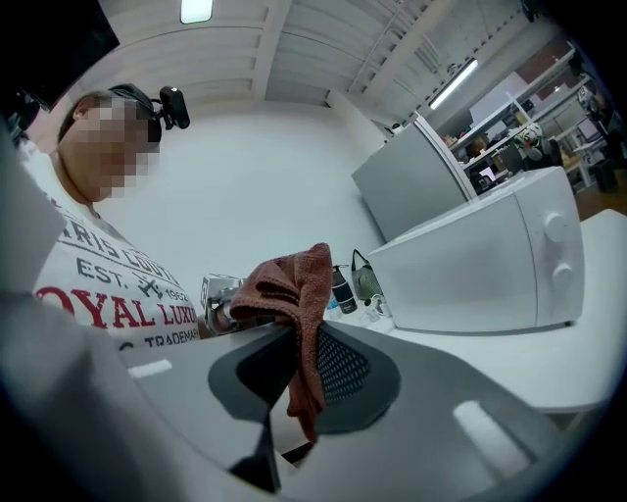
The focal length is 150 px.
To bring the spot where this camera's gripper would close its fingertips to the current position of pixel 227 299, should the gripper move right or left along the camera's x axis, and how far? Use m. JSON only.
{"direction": "left", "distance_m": 0.124}

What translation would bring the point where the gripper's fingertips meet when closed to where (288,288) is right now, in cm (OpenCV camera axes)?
(-0.9, -2.6, -1.2)

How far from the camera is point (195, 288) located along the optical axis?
22.62 inches

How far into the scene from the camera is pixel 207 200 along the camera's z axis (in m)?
0.703

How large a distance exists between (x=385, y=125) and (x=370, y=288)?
5.985ft

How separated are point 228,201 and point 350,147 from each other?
1.245m

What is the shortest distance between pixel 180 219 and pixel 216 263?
32.3 cm

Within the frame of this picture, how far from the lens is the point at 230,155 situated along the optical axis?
2.719 feet

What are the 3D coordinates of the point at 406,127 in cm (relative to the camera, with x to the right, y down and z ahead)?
(49.9, -63.6, 57.9)

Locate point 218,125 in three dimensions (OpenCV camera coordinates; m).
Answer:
(-0.745, -0.974, 0.866)

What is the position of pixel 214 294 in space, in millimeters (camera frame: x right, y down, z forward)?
(-162, 78, 212)

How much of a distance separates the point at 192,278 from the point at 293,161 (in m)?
0.973

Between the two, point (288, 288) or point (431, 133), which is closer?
point (288, 288)

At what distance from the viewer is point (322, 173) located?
3.418 ft

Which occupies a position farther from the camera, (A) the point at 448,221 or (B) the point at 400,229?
(B) the point at 400,229

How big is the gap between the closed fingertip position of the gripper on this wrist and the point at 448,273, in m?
0.307

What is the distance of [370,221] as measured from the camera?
3.473 ft

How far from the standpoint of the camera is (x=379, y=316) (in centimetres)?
46.5

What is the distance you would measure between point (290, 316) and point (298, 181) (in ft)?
3.222

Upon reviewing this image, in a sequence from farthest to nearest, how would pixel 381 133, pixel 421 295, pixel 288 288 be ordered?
pixel 381 133, pixel 421 295, pixel 288 288

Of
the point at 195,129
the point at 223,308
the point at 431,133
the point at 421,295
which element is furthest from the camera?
the point at 195,129

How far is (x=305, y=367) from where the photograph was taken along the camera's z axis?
8.5 centimetres

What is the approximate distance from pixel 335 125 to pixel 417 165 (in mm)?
1224

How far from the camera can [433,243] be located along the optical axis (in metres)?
0.245

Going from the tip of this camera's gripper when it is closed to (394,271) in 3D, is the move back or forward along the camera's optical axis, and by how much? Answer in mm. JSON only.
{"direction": "forward", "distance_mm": 245}

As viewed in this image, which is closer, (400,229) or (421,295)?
(421,295)

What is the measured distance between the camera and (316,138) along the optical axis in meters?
1.157
